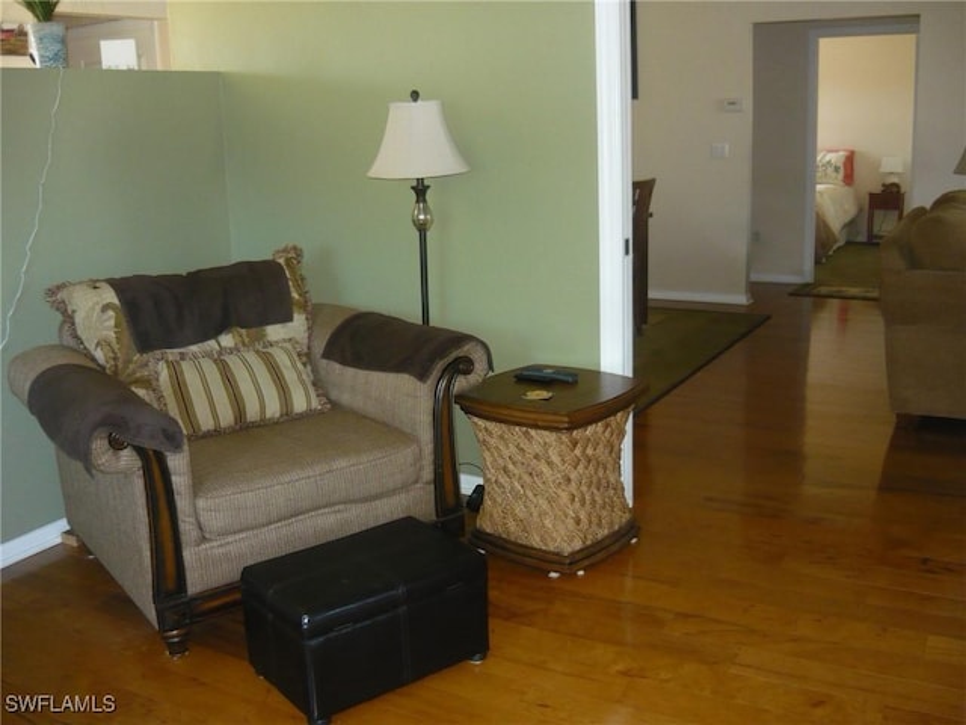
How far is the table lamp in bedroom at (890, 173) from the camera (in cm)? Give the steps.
Edges: (891, 156), (891, 191)
True size ~ 34.9 cm
Size in pixels = 191 - 156 = 35 px
Focal length ~ 1040 px
Distance = focal length * true size / size in pixels = 1040 * 34.9 / 35 = 1037.0 cm
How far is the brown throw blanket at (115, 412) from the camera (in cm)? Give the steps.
Edges: (51, 367), (177, 452)
True size ~ 37.4 cm
Size in pixels = sqrt((177 - 51)**2 + (452 - 367)**2) = 152 px
Distance = focal length * true size / size in pixels = 1040 * 37.4 / 152 = 255.9 cm
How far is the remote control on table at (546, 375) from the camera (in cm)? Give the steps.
Edges: (514, 373), (578, 375)
True size ~ 20.1 cm
Size in pixels = sqrt((578 - 514)**2 + (375 - 373)**2) = 64 px
Distance = focal length * true size / size in pixels = 1040 * 20.1 / 64 = 326.6 cm
